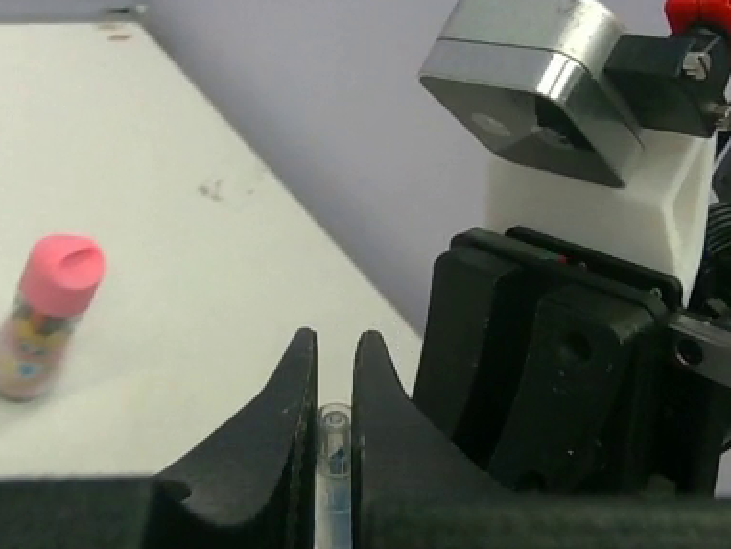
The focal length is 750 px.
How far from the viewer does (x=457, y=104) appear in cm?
17.2

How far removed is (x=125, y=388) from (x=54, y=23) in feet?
1.558

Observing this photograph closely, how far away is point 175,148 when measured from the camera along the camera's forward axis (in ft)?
2.488

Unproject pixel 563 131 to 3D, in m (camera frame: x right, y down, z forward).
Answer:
(0.041, -0.030, 0.154)

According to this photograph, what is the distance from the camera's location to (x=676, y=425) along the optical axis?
0.577 feet

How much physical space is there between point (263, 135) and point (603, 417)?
75.3 cm

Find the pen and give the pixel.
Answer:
(334, 500)

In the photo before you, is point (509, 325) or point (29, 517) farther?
point (509, 325)

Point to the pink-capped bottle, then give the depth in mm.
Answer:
[45,317], 440 mm

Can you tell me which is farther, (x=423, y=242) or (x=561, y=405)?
(x=423, y=242)

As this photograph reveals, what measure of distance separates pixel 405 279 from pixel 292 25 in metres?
0.301

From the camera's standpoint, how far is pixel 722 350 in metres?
0.154

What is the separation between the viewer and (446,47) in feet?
0.540

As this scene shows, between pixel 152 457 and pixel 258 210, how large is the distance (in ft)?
1.025

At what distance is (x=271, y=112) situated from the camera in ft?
2.807

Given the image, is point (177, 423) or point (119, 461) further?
point (177, 423)

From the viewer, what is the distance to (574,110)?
14.6cm

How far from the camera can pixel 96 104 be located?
737 millimetres

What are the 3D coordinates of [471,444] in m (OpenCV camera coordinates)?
(0.026, 0.042, 0.184)
